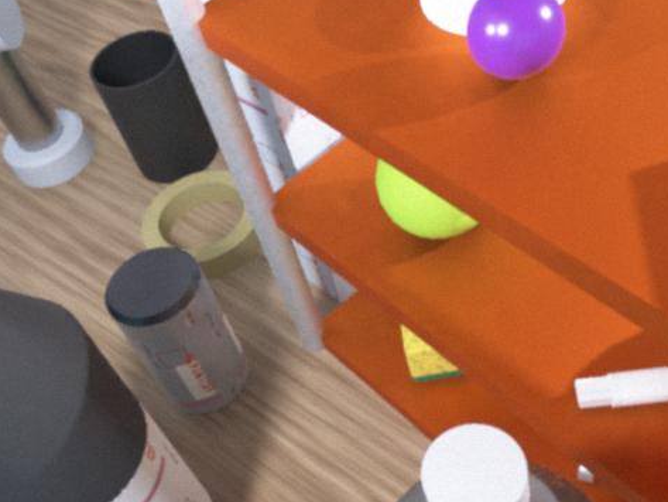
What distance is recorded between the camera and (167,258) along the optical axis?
59.4cm

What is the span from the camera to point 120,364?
2.303 feet

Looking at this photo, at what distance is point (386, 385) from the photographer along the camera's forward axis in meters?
0.619

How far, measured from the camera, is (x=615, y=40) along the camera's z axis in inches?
14.77

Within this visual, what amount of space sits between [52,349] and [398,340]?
30.0 cm

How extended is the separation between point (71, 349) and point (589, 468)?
24.8 centimetres

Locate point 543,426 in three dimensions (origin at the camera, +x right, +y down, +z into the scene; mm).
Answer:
(102, 86, 428)

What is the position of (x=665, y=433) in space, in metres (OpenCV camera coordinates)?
(0.154, 0.085, 0.406)

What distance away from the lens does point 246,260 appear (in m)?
0.742

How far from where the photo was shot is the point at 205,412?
0.648 m

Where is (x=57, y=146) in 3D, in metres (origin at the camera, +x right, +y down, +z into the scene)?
(-0.259, -0.098, 0.839)

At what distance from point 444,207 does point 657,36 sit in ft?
0.463

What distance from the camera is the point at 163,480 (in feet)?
1.579

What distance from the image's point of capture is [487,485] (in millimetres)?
246

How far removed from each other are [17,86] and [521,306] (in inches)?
20.73

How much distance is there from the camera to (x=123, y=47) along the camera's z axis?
2.616ft
